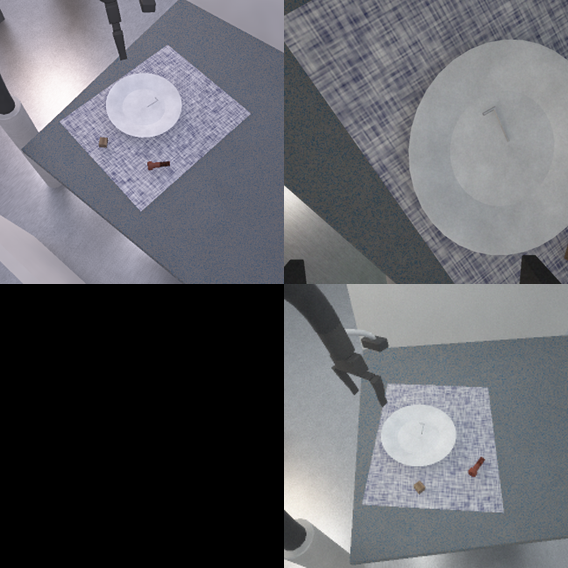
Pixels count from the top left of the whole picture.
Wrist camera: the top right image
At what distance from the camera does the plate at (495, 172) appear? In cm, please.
27 cm
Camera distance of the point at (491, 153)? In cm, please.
27 cm
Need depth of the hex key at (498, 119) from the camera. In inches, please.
10 in
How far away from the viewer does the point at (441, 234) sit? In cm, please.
26 cm
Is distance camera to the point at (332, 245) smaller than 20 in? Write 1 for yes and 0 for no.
0
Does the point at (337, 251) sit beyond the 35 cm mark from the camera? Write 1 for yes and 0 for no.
1
